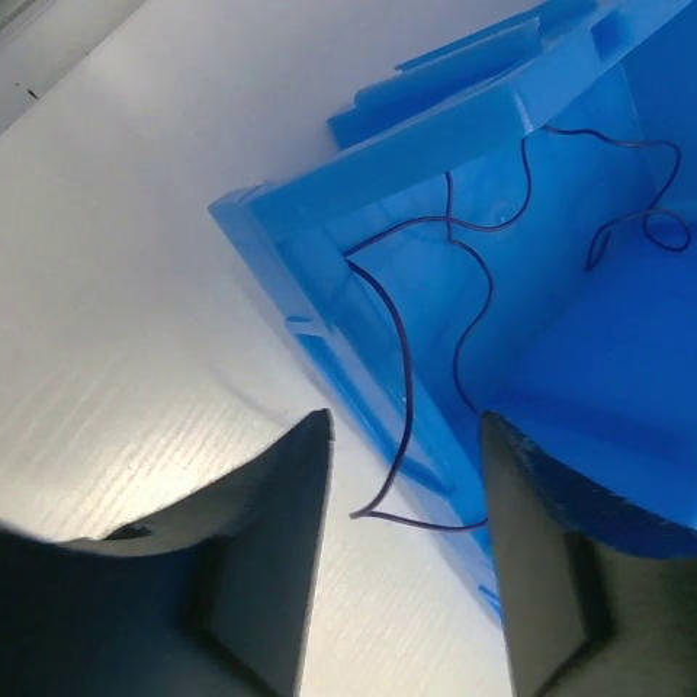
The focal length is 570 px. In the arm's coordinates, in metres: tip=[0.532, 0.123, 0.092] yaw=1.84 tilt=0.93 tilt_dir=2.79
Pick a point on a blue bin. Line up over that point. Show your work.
Blue bin: pixel (689, 378)
Spot straight below the gripper: (276, 376)
Error right in the picture ~ 0.130 m
Error up in the picture ~ -0.004 m
Picture right, in the arm's axes = (cos(yaw), sin(yaw)) = (cos(1.84), sin(1.84)) = (-0.266, 0.964)
Picture up, in the arm's axes = (-sin(yaw), cos(yaw)) = (-0.964, -0.266)
Move = error right * picture right + error up * picture up = 0.130 * (-0.266, 0.964) + (-0.004) * (-0.964, -0.266) = (-0.031, 0.126) m
Goal = tip + move = (0.532, 0.123) + (-0.031, 0.126) = (0.501, 0.249) m
Length of the move = sqrt((-0.031)**2 + 0.126**2) = 0.130 m
Lined up already (within 0.02 m)? 0.130 >= 0.02, so no
